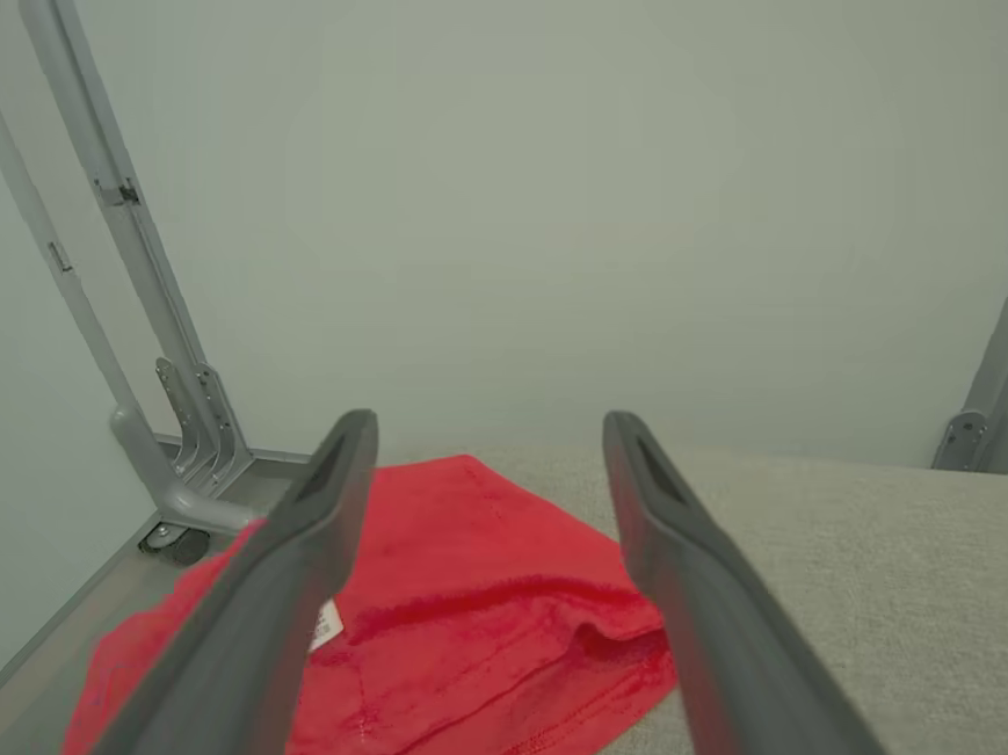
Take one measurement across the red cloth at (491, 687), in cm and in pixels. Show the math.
True size ~ 12.4 cm
Opposite edges: (342, 633), (618, 734)
Apparent size = sqrt((618 - 342)**2 + (734 - 633)**2) = 294 px
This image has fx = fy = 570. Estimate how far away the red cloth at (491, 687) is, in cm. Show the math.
Distance from the camera = focal length * true size / apparent size = 570 * 12.4 / 294 = 24.0 cm
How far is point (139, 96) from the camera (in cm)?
64.2
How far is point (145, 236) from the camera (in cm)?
74.2
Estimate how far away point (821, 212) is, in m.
0.53
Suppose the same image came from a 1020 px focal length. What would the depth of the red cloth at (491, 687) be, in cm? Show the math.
Distance from the camera = focal length * true size / apparent size = 1020 * 12.4 / 294 = 43.0 cm
